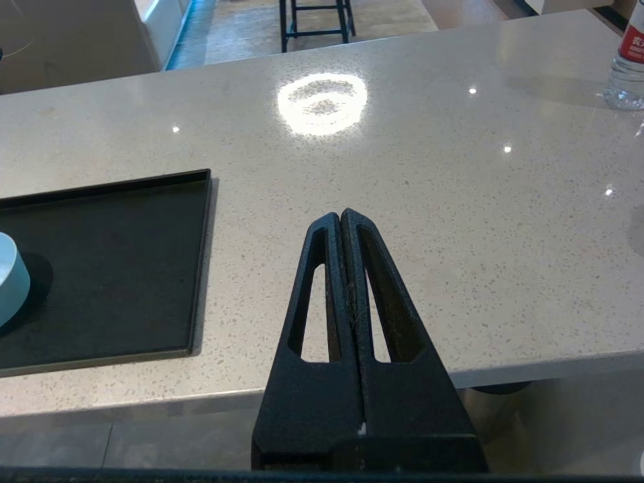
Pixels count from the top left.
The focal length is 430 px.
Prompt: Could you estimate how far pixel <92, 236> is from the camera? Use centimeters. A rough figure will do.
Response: 47 cm

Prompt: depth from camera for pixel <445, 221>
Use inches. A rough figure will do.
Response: 18 in

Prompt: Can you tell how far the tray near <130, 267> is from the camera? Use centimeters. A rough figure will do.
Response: 44 cm

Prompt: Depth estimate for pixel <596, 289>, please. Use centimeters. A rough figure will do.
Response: 38 cm

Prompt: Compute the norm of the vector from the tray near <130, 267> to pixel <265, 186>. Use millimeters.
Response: 175 mm

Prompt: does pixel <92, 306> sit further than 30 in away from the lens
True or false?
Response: false

